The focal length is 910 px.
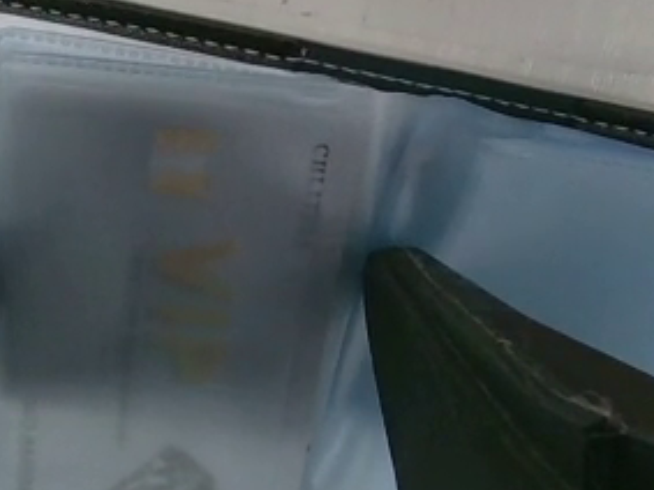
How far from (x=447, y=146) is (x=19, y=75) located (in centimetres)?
6.6

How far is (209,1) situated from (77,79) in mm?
23

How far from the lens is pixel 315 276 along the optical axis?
0.150 m

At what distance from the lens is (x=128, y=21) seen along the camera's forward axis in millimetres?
131

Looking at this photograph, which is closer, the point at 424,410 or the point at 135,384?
the point at 424,410

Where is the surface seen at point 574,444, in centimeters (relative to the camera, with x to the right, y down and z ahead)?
(2.0, 1.6, 7.9)

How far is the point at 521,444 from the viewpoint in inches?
3.56

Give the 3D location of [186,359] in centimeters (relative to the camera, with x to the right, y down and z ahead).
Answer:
(-2.4, 1.9, 15.4)

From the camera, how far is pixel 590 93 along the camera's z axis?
14.4 cm

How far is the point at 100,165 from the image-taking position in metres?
0.138

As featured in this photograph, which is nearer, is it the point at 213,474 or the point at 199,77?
the point at 199,77

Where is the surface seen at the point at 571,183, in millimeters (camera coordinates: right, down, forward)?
(37, -10, 145)

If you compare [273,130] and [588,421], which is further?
[273,130]

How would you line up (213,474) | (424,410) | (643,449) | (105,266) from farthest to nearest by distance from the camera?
(213,474) > (105,266) > (424,410) > (643,449)

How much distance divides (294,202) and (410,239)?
0.064ft

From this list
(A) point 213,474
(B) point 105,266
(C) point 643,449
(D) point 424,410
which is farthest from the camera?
(A) point 213,474

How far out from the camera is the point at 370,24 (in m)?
0.137

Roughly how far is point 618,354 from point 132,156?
0.086m

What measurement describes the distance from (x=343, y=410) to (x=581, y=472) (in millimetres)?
88

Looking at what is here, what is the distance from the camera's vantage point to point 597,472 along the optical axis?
0.246 ft

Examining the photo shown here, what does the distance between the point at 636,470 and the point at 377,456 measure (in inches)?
4.05

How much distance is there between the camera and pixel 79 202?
14.0cm

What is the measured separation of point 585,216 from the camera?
0.148m
